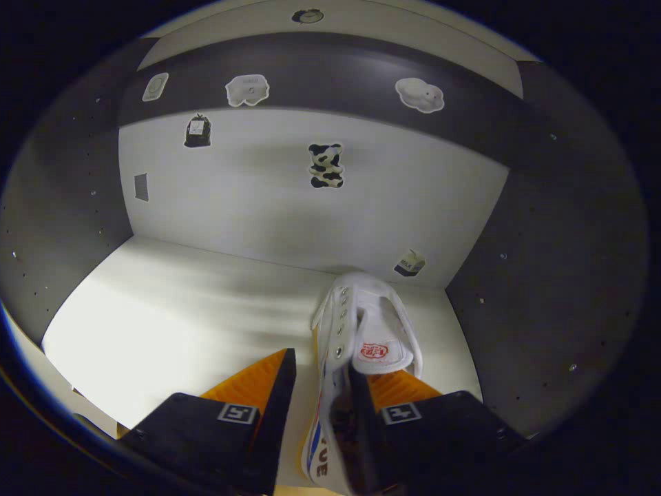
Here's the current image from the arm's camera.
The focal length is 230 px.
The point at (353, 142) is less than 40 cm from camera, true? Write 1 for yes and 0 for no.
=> 1
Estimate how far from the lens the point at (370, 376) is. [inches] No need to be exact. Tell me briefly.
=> The z-distance from the camera to the point at (370, 376) is 4 in.
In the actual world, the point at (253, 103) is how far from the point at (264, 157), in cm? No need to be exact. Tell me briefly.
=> Going straight from the point at (253, 103) to the point at (264, 157) covers 7 cm.
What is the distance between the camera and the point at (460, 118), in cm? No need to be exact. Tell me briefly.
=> From the viewpoint of this photo, the point at (460, 118) is 16 cm away.
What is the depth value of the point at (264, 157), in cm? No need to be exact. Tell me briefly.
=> Measured from the camera, the point at (264, 157) is 20 cm away.
